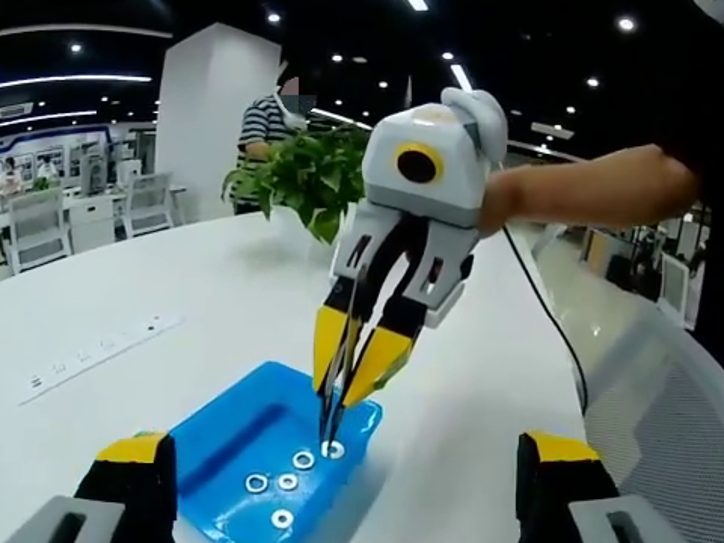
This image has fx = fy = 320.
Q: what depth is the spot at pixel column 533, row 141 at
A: roughly 491.0 centimetres
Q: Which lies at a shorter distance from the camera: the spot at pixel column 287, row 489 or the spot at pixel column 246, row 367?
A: the spot at pixel column 287, row 489
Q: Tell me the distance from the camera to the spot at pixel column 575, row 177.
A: roughly 22.9 centimetres
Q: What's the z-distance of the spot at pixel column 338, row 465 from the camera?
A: roughly 18.8 centimetres
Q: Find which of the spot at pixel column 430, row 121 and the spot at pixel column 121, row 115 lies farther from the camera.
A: the spot at pixel column 121, row 115
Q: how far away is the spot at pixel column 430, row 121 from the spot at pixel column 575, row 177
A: roughly 16.7 centimetres
